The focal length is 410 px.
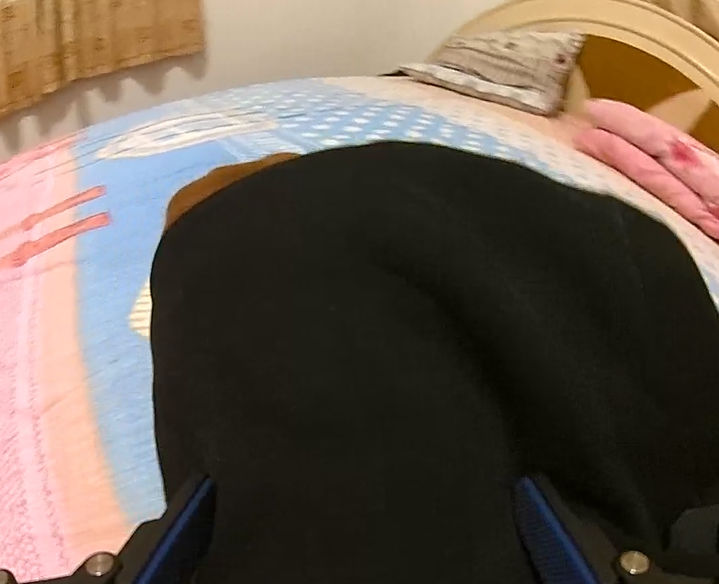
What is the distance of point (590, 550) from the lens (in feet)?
0.207

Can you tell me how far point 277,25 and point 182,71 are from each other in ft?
1.609

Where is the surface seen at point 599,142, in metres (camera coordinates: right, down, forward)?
(0.566, -0.390, 0.824)

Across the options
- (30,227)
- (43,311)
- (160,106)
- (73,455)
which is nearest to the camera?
(73,455)

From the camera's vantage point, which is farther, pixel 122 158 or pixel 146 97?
pixel 146 97

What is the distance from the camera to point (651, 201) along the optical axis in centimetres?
69.1

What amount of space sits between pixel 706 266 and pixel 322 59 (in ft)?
6.308

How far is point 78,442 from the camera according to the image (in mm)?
209

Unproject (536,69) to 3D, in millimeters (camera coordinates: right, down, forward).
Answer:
(581, -785, 1157)

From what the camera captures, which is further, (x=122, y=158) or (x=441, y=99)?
(x=441, y=99)

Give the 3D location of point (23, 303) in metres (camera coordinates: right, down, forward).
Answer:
(-0.342, -0.008, 0.317)

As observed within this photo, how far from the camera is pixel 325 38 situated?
1.798 meters

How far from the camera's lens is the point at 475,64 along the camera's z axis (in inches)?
50.41

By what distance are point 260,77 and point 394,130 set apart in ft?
4.492

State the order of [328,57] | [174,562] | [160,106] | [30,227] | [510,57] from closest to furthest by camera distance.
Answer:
[174,562] → [30,227] → [160,106] → [510,57] → [328,57]

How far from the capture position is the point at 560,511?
0.079 m

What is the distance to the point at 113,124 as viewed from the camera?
87.3cm

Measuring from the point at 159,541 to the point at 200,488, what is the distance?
0.023 m

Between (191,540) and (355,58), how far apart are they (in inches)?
89.62

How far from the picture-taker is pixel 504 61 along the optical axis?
3.990ft

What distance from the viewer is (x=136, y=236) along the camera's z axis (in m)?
0.417

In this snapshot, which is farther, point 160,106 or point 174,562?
point 160,106

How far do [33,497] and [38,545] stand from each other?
0.034 meters
